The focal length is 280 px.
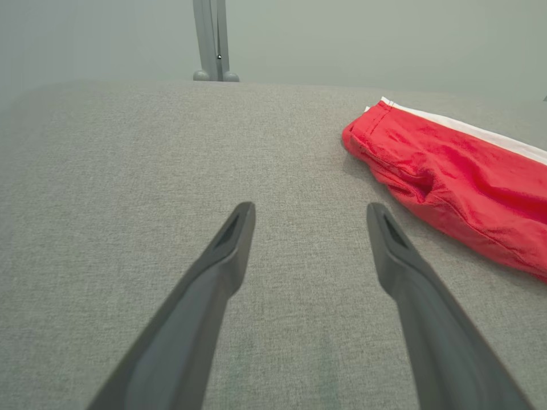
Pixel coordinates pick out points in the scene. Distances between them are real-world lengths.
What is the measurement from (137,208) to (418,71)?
0.711 meters

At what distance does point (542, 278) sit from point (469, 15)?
645 millimetres

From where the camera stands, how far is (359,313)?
6.99 inches

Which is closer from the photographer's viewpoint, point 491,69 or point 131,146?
point 131,146

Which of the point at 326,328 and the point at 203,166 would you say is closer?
the point at 326,328

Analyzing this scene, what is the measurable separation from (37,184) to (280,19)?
54.1 cm

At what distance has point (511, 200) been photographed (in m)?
0.212

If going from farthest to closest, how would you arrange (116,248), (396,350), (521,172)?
(521,172)
(116,248)
(396,350)

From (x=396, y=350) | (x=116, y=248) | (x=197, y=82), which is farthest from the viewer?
(x=197, y=82)

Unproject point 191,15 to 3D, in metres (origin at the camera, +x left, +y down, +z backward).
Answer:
(0.165, -0.383, -0.557)

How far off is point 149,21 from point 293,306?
0.637m

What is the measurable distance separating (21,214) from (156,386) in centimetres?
23.9

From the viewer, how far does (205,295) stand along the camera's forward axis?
2.80 inches

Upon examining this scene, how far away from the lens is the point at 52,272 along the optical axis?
19.4 cm

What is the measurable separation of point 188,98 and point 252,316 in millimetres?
267

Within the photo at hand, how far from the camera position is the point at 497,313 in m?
0.178

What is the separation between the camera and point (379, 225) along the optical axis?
0.280 ft

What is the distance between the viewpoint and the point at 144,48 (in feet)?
1.966

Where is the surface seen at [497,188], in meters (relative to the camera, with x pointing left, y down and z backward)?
(-0.195, -0.014, -0.220)

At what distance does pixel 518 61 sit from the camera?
0.619 metres

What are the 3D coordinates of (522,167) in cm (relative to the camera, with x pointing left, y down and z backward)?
(-23.7, -3.5, -23.6)

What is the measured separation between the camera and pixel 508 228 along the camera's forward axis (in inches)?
6.80

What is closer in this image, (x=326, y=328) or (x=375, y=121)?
(x=326, y=328)
